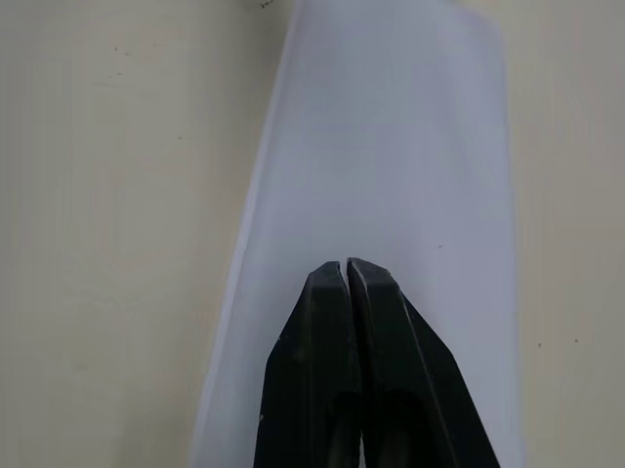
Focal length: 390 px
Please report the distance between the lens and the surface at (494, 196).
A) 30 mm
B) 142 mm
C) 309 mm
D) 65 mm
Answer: B
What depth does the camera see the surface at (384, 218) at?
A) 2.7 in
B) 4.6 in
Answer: B
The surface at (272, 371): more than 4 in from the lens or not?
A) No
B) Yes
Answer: A
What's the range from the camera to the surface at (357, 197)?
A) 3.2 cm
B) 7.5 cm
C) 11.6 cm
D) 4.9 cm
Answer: C
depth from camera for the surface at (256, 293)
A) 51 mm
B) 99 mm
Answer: B
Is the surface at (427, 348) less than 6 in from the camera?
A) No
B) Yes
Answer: B
